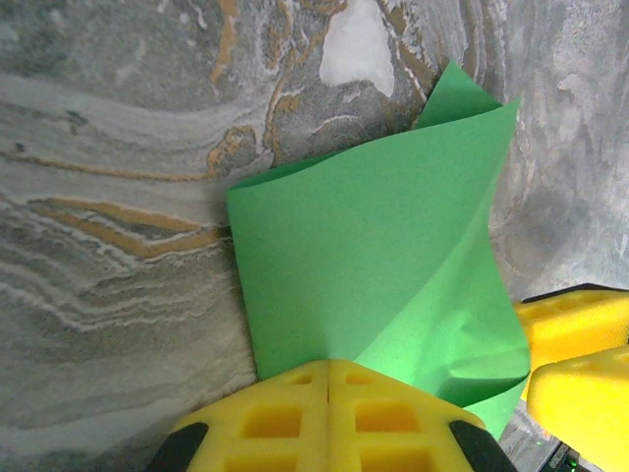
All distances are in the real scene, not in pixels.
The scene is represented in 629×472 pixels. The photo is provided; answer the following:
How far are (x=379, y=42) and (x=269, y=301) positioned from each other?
0.184 feet

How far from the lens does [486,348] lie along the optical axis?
135 mm

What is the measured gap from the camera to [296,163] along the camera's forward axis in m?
0.071

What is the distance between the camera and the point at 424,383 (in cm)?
12.3

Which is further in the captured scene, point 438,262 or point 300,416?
point 438,262

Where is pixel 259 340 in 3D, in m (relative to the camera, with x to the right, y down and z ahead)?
(-0.012, 0.020, 0.076)

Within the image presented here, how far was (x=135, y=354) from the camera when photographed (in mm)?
61

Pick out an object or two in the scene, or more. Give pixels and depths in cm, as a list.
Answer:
- paper (373, 247): 8.7 cm

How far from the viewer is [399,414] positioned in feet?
0.232

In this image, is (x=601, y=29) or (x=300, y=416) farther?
(x=601, y=29)

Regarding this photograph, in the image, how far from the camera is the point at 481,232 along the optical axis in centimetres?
12.0

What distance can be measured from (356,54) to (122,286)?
0.193ft

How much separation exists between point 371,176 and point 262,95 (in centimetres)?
2.8

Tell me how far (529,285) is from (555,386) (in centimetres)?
9.0

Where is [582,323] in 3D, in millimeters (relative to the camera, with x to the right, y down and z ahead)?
(96, 32, 139)

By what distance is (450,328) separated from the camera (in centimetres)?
12.5

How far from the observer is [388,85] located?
0.083 m

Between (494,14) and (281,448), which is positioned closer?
(281,448)
